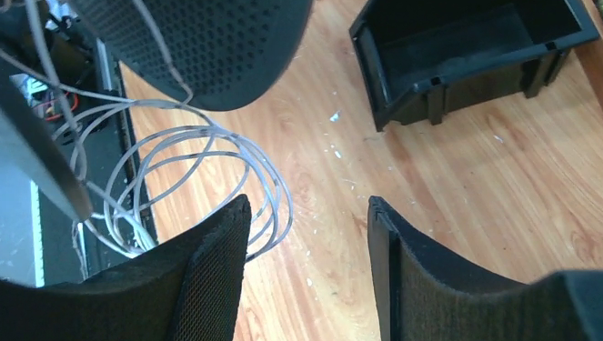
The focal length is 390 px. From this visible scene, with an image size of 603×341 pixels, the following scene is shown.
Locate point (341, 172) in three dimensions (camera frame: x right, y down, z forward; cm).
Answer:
(4.0, 0.2, 38.7)

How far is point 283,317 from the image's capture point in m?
0.362

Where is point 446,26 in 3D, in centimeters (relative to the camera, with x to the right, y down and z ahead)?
(15.3, -15.2, 39.7)

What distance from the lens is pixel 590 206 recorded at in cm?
30.9

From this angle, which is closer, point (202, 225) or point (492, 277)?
point (492, 277)

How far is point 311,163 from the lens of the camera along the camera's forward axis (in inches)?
15.77

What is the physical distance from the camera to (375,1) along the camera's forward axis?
0.357 metres

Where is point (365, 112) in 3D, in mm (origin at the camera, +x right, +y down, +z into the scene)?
(66, -60, 399)

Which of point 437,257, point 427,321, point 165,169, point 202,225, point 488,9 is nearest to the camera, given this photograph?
point 427,321

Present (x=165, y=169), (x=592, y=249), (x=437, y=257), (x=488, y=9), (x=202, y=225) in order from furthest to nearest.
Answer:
(x=165, y=169) > (x=488, y=9) > (x=592, y=249) > (x=202, y=225) > (x=437, y=257)

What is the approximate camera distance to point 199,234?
0.350ft

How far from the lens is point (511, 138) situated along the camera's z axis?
34.5cm

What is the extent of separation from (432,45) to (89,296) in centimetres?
40.9

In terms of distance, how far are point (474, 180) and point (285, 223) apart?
182 millimetres

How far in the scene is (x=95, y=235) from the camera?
45.2cm

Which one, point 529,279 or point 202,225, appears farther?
point 529,279

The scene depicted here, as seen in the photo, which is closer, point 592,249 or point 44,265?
point 592,249

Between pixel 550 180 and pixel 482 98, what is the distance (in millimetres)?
93

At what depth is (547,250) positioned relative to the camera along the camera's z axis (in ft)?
1.018

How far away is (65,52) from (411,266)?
0.540 metres

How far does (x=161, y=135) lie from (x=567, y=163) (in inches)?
16.36

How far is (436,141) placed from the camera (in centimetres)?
36.7
